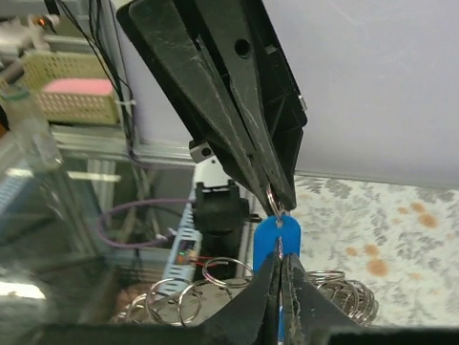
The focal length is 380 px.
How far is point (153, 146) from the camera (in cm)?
87.1
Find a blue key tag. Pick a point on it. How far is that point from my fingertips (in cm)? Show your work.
Where the fingertips would meet: pixel (283, 259), depth ≈ 14.9 cm
Blue key tag: pixel (267, 232), depth ≈ 16.5 cm
Forward = object depth - fingertip depth = 16.5 - 14.9 = 1.6 cm
Right of the fingertips ≈ -0.7 cm
Down from the fingertips ≈ -1.0 cm
Total distance = √(forward² + right² + down²) = √(1.6² + (-0.7)² + (-1.0)²) = 2.0 cm
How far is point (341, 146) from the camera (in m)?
0.869
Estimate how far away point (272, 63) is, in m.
0.208
